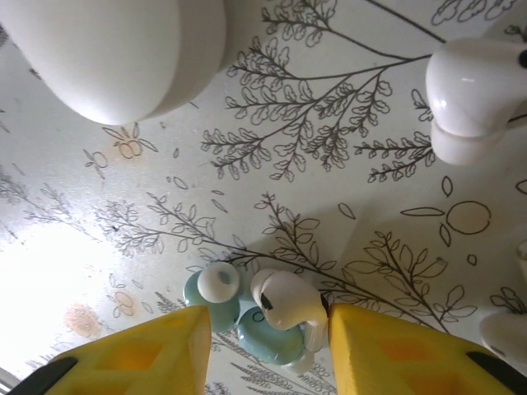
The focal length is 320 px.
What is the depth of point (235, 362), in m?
0.129
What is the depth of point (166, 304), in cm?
12.8
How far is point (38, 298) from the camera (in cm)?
16.3
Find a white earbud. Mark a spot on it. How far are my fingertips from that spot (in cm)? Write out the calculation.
Where the fingertips would meet: pixel (269, 319), depth ≈ 9.3 cm
White earbud: pixel (476, 76), depth ≈ 5.2 cm
Forward = object depth - fingertip depth = 5.2 - 9.3 = -4.1 cm
Right of the fingertips ≈ 3.4 cm
Down from the fingertips ≈ -5.6 cm
Straight-line distance = √(forward² + right² + down²) = √((-4.1)² + 3.4² + (-5.6)²) = 7.7 cm
